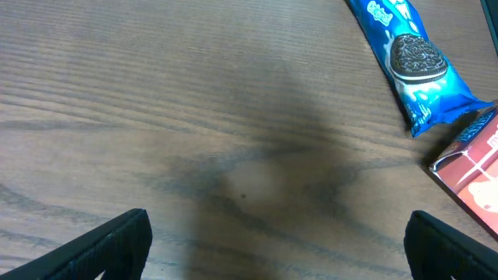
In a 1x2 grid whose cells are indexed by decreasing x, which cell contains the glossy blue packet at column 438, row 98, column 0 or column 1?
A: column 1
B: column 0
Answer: B: column 0
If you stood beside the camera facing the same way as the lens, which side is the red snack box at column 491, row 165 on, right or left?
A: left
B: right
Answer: B: right
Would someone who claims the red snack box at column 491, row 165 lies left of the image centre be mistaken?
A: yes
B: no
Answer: A: yes
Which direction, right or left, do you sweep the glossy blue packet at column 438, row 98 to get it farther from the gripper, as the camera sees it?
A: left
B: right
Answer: B: right
